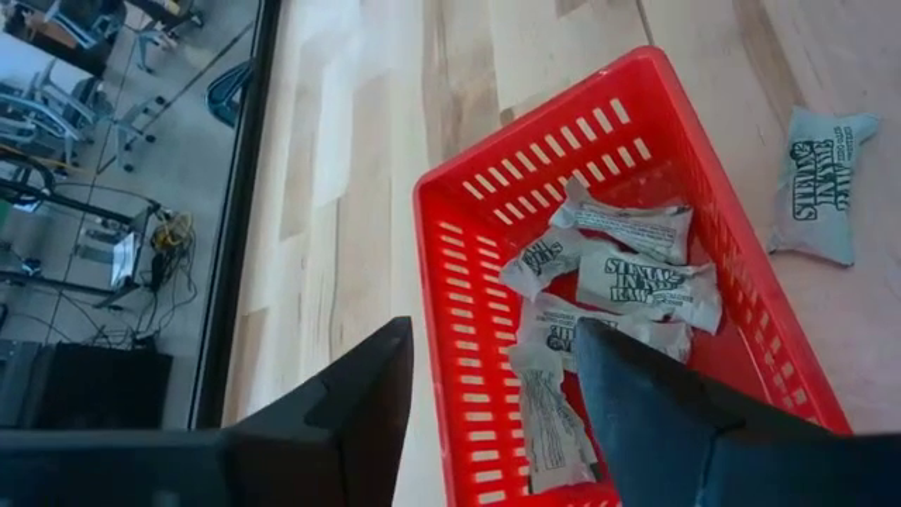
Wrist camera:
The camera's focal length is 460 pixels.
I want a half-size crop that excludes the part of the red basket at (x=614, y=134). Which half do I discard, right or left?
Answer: Right
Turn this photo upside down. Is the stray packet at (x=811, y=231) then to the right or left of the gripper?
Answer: Left
